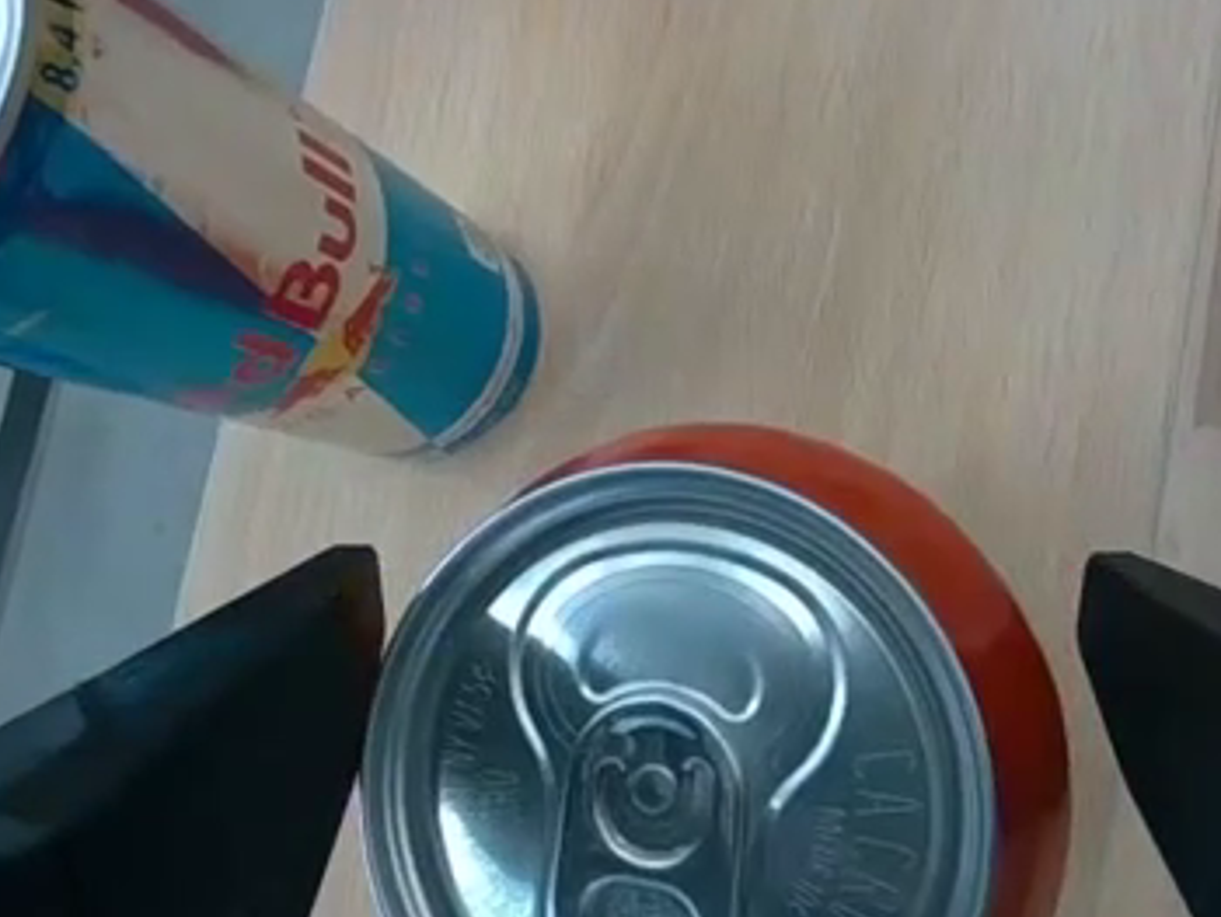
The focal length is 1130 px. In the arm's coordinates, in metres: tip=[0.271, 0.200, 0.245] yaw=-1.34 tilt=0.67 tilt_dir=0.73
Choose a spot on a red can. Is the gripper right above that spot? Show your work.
Red can: pixel (709, 740)
Going straight down, the gripper lands at: (735, 597)
Offset right in the picture ≈ 0.003 m
Offset up in the picture ≈ -0.012 m
Picture right, in the arm's axes = (cos(yaw), sin(yaw)) = (cos(-1.34), sin(-1.34)) = (0.229, -0.973)
Picture up, in the arm's axes = (-sin(yaw), cos(yaw)) = (0.973, 0.229)
Move = offset right × picture right + offset up × picture up = 0.003 × (0.229, -0.973) + (-0.012) × (0.973, 0.229) = (-0.011, -0.006) m
Goal = tip + move = (0.271, 0.200) + (-0.011, -0.006) = (0.260, 0.194) m
Length of the move = √((-0.011)² + (-0.006)²) = 0.013 m
Lined up (within 0.02 m)? 0.013 < 0.02, so yes
